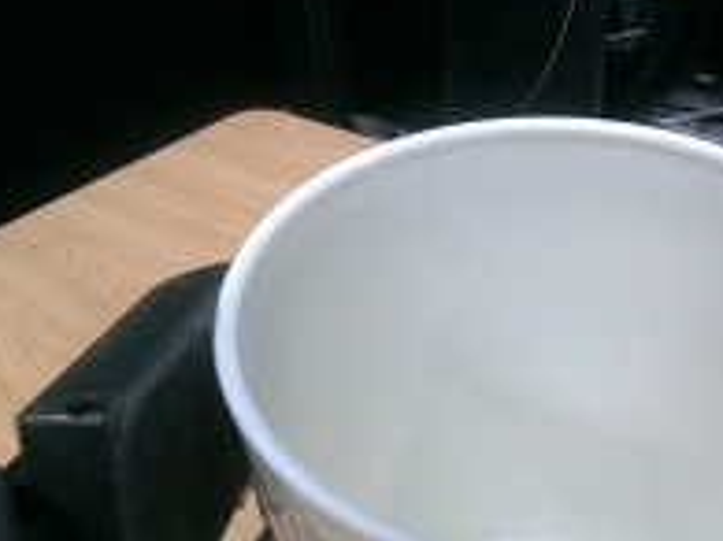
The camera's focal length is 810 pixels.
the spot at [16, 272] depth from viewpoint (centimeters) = 42.7
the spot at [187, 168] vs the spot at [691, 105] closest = spot at [187, 168]
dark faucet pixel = not visible
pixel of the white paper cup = [572, 405]
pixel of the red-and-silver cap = not in this picture
